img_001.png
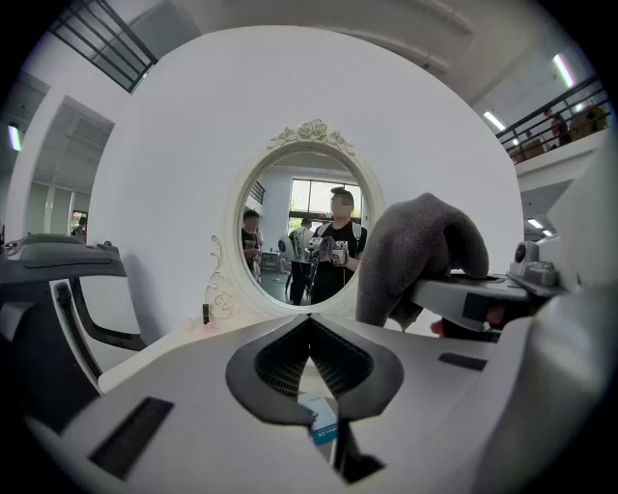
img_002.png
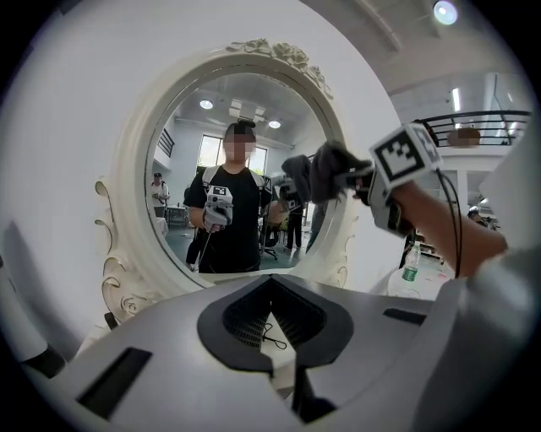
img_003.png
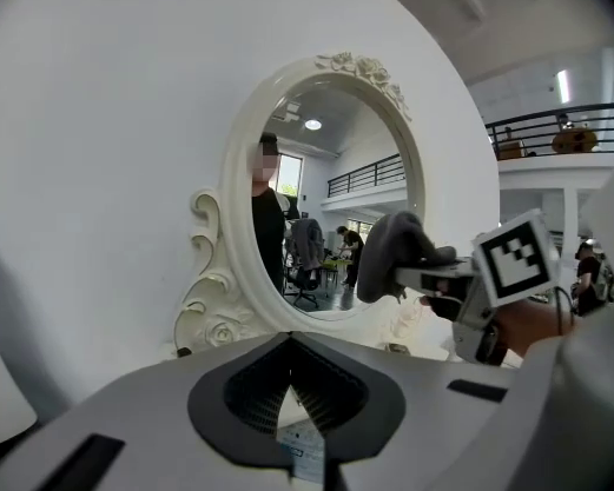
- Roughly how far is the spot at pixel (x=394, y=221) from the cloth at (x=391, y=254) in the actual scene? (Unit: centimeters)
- 4.2 cm
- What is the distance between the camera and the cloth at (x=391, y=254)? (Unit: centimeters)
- 21.9 cm
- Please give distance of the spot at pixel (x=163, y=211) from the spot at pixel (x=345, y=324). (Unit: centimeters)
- 42.7 cm
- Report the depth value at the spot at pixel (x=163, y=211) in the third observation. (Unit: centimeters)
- 21.2 cm
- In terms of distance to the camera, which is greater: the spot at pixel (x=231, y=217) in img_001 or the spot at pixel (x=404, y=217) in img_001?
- The spot at pixel (x=231, y=217) in img_001
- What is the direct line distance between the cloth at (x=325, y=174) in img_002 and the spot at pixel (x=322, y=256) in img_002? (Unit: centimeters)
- 22.0 cm
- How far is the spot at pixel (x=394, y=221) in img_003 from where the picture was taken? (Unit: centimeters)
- 21.5 cm
